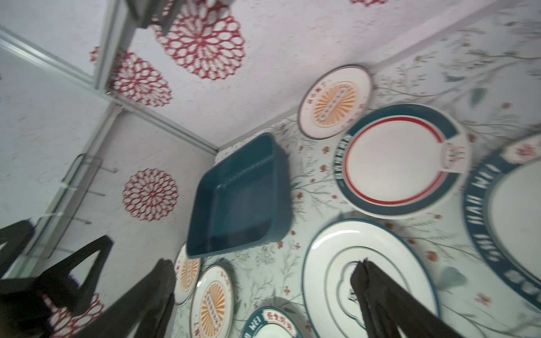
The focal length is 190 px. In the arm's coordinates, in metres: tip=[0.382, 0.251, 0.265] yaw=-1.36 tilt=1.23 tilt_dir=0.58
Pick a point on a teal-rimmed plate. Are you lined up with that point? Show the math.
Teal-rimmed plate: at (354, 240)
Where the gripper would land if lowered straight down: (407, 290)
Error right in the image ~ -0.050 m
Error up in the image ~ 0.068 m
Image right, in the arm's axes = (cos(yaw), sin(yaw)) = (cos(-1.36), sin(-1.36)) = (0.209, -0.978)
Image up, in the arm's axes = (-sin(yaw), cos(yaw)) = (0.978, 0.209)
Move = error right * image right + error up * image up = -0.050 * (0.209, -0.978) + 0.068 * (0.978, 0.209) = (0.056, 0.063) m
New position = tip + move = (0.382, 0.251) + (0.056, 0.063) = (0.438, 0.314) m
Distance to move = sqrt(0.056**2 + 0.063**2) = 0.084 m
Lined up (within 0.02 m)? 0.084 >= 0.02, so no
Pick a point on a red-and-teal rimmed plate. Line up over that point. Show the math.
Red-and-teal rimmed plate: at (401, 162)
Where the gripper would land if lowered straight down: (407, 290)
Error right in the image ~ 0.052 m, ignoring height (the point only appears left of the landing spot because of the viewpoint)
Error up in the image ~ 0.157 m
Image right, in the arm's axes = (cos(yaw), sin(yaw)) = (cos(-1.36), sin(-1.36)) = (0.209, -0.978)
Image up, in the arm's axes = (-sin(yaw), cos(yaw)) = (0.978, 0.209)
Move = error right * image right + error up * image up = 0.052 * (0.209, -0.978) + 0.157 * (0.978, 0.209) = (0.164, -0.018) m
New position = tip + move = (0.382, 0.251) + (0.164, -0.018) = (0.546, 0.233) m
Distance to move = sqrt(0.164**2 + (-0.018)**2) = 0.165 m
Lined up before the move (within 0.02 m)? 0.165 >= 0.02, so no
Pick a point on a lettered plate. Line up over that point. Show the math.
Lettered plate: at (335, 101)
Where the gripper would land if lowered straight down: (407, 290)
Error right in the image ~ -0.012 m
Error up in the image ~ 0.346 m
Image right, in the arm's axes = (cos(yaw), sin(yaw)) = (cos(-1.36), sin(-1.36)) = (0.209, -0.978)
Image up, in the arm's axes = (-sin(yaw), cos(yaw)) = (0.978, 0.209)
Move = error right * image right + error up * image up = -0.012 * (0.209, -0.978) + 0.346 * (0.978, 0.209) = (0.336, 0.084) m
New position = tip + move = (0.382, 0.251) + (0.336, 0.084) = (0.718, 0.335) m
Distance to move = sqrt(0.336**2 + 0.084**2) = 0.346 m
Lined up before the move (within 0.02 m)? 0.346 >= 0.02, so no
